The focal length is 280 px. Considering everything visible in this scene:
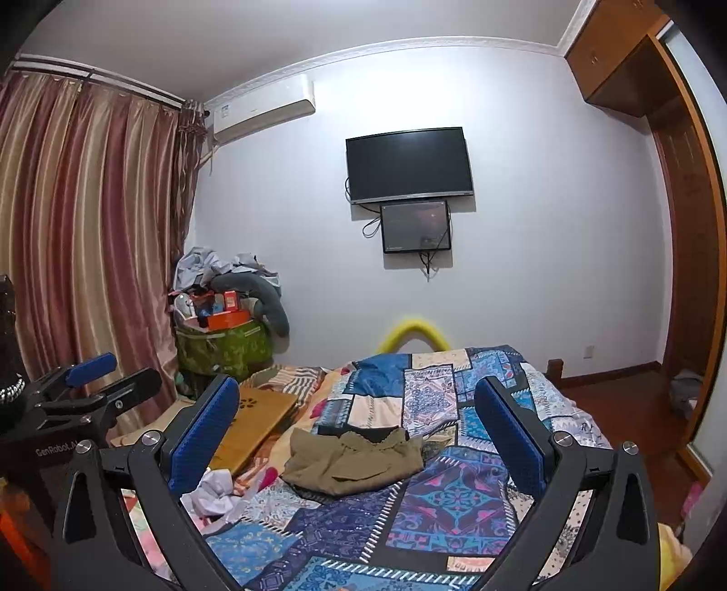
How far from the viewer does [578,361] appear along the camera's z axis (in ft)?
4.725

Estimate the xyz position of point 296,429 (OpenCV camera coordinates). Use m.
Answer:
(-0.149, 0.325, 0.653)

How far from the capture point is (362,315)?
5.782 feet

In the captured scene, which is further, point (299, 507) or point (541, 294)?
point (541, 294)

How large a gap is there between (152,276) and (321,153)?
4.599 ft

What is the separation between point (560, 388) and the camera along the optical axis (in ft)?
4.831

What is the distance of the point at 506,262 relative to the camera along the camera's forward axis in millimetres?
1478

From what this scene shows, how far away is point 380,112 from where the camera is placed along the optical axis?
1493mm

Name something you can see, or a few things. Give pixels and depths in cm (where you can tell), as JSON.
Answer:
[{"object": "wooden board", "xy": [255, 423], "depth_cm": 77.7}, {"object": "curtain", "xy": [87, 237]}]

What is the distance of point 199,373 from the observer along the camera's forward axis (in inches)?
64.06

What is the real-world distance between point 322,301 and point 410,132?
3.936 ft

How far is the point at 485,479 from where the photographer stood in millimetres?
404

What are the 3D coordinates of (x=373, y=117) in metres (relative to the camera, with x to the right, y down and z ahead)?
(0.114, -1.182, 1.512)

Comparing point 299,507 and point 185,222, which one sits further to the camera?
point 185,222

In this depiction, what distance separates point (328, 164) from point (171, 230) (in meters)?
1.257

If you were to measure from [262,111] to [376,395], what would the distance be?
1.916 meters

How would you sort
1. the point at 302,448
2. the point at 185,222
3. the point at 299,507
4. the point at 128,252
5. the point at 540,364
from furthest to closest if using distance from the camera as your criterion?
the point at 185,222
the point at 540,364
the point at 128,252
the point at 302,448
the point at 299,507

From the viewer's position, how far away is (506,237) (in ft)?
4.757
